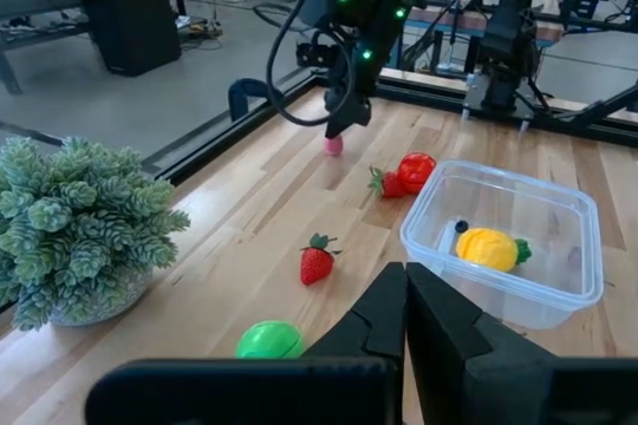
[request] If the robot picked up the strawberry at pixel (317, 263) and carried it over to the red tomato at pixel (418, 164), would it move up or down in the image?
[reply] up
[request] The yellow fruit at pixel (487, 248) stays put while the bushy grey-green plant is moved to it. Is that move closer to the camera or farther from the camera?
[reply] farther
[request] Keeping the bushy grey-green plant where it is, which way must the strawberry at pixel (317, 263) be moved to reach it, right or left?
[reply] left
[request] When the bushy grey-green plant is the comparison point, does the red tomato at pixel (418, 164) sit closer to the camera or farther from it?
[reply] farther
